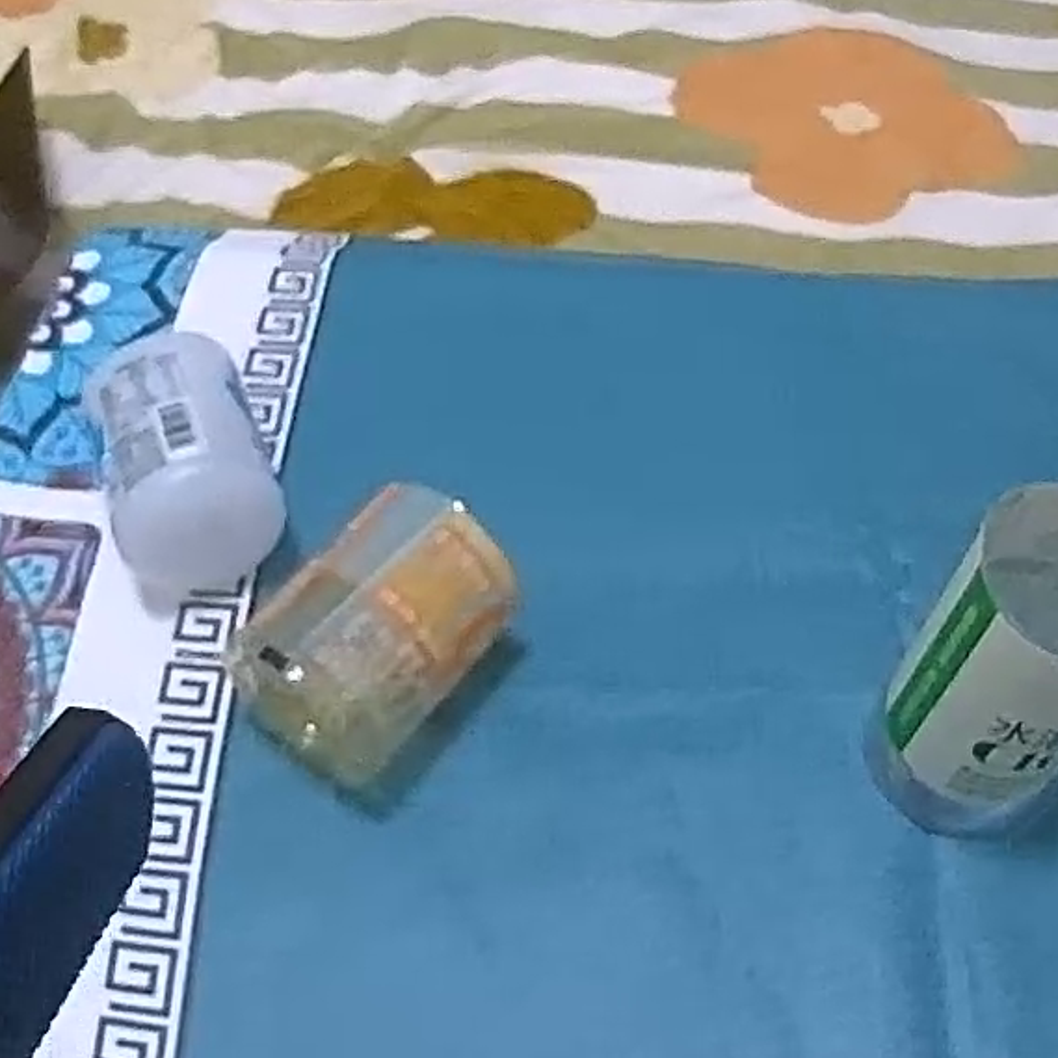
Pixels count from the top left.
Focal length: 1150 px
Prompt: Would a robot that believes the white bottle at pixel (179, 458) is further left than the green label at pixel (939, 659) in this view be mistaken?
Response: No

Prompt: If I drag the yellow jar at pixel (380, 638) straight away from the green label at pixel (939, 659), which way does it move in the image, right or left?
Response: Left

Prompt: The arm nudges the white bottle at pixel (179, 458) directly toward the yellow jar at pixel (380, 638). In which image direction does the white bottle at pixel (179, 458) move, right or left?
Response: Right

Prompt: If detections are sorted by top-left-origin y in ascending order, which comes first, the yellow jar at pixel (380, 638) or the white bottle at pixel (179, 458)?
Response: The white bottle

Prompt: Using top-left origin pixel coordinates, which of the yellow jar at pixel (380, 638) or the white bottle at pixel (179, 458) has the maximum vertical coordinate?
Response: The yellow jar

